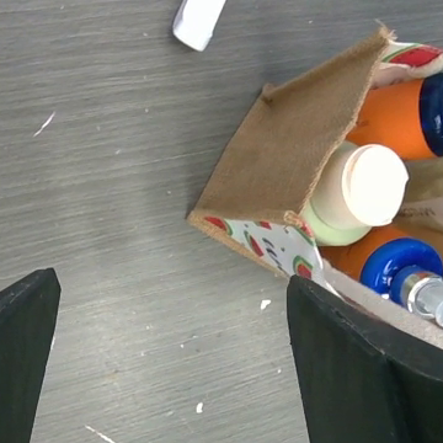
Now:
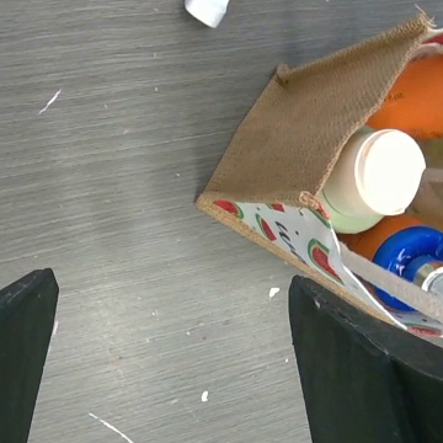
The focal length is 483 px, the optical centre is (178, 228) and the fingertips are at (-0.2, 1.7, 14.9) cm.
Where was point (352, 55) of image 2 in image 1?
[326, 71]
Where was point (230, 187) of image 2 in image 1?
[220, 204]
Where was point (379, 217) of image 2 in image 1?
[367, 228]
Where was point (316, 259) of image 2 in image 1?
[303, 272]
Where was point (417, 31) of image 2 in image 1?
[379, 44]
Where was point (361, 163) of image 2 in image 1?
[347, 176]
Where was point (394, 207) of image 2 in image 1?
[381, 218]
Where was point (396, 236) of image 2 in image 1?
[384, 248]
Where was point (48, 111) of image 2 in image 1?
[43, 133]
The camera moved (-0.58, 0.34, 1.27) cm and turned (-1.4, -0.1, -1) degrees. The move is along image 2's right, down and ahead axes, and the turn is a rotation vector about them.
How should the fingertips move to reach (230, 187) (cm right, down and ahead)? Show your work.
In image 1: (220, 204)
Lens distortion: small
With the camera's turn undone = (220, 204) rotated by (1.4, 0.1, 1) degrees = (221, 193)
Parallax in x = 221 - 230 = -9 px, too small to triangulate
Depth by eye ≈ 35.7 cm
Right of the camera = (x - centre x) × depth / focal length = (230 - 178) × 35.7 / 483 = 3.8 cm
Down from the camera = (y - centre y) × depth / focal length = (187 - 228) × 35.7 / 483 = -3.0 cm
From the fingertips = (right, down, depth) - fingertips = (3.8, -3.0, 35.7) - (-0.2, 1.7, 14.9) = (4.0, -4.7, 20.8) cm
Is that point where the fingertips would close? no
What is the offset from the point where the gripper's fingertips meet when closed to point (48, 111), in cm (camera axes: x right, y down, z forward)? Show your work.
In image 1: (43, 133)
Lens distortion: small
With the camera's turn undone = (43, 133) rotated by (1.4, 0.1, 1) degrees = (45, 118)
Parallax in y = 118 - 111 = 7 px, too small to triangulate
Depth by eye ≈ 36.8 cm
Right of the camera = (x - centre x) × depth / focal length = (48 - 178) × 36.8 / 483 = -9.9 cm
Down from the camera = (y - centre y) × depth / focal length = (111 - 228) × 36.8 / 483 = -8.9 cm
From the fingertips = (right, down, depth) - fingertips = (-9.9, -8.9, 36.8) - (-0.2, 1.7, 14.9) = (-9.7, -10.6, 21.9) cm
Is that point where the fingertips would close? no
